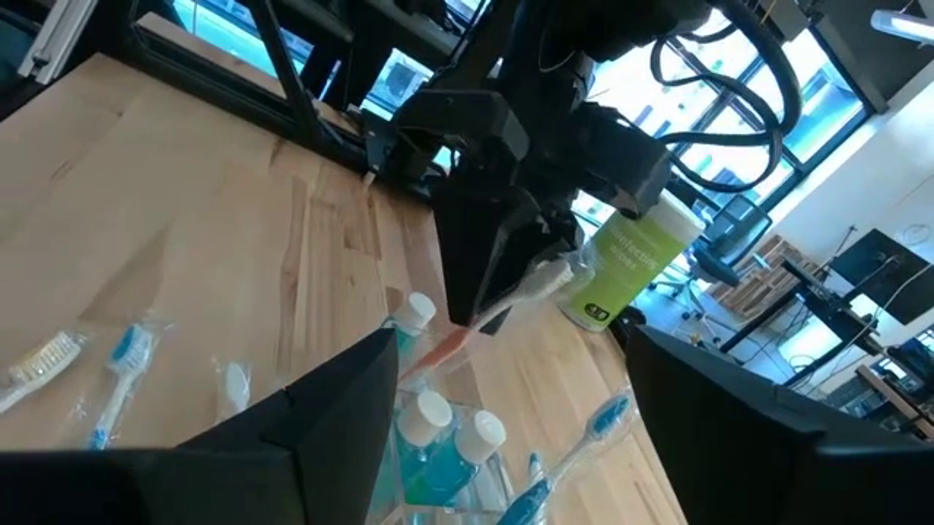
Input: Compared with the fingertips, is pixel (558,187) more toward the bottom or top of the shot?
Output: Top.
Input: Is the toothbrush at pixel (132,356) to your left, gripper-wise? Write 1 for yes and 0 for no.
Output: 1
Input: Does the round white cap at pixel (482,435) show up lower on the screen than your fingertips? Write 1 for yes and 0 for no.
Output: 1.
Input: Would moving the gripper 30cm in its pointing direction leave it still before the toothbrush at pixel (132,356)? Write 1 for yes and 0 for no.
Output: 0
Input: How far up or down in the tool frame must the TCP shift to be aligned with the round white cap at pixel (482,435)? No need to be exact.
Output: 12cm down.
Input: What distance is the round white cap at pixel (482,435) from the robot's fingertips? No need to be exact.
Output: About 16cm.
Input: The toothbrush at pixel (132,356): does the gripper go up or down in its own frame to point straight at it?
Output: Down.
